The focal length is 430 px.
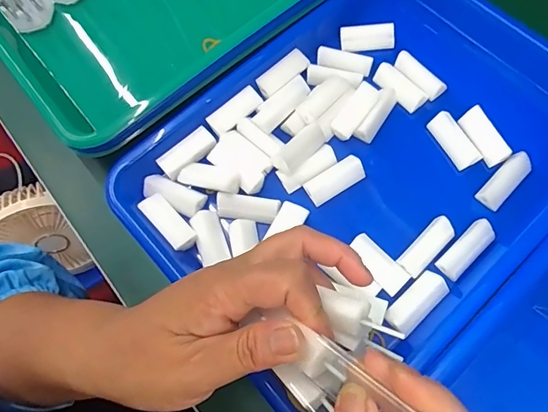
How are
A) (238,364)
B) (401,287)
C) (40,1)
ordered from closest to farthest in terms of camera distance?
(238,364) → (401,287) → (40,1)

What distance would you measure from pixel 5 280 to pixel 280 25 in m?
0.274

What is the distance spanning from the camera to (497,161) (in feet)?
1.040

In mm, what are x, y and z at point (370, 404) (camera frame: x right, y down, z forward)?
(37, 75, 163)

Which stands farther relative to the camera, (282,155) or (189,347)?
(282,155)

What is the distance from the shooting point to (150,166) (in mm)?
338

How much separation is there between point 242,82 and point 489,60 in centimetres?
21.7

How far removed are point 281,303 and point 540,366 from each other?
0.202m

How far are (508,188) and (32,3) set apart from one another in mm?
420

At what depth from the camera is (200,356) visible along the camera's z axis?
0.193 metres

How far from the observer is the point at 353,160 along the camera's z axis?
0.321 metres

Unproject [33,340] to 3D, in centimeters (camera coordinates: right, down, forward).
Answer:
(-13.1, 7.4, 25.2)

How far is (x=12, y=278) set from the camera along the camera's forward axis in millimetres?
309

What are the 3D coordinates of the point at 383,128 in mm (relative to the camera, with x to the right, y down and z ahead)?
(89, -62, 342)

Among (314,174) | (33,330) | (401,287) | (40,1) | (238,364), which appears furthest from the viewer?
(40,1)

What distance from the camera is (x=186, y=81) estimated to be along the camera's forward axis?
337mm

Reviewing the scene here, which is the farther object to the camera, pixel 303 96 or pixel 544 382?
pixel 303 96

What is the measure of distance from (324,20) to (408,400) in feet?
1.015

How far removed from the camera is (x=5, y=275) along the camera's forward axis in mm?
307

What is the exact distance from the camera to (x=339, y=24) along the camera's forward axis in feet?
1.206

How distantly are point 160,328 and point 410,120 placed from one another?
0.827 ft

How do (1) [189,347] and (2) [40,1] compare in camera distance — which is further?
(2) [40,1]

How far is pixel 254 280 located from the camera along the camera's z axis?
19.5 centimetres
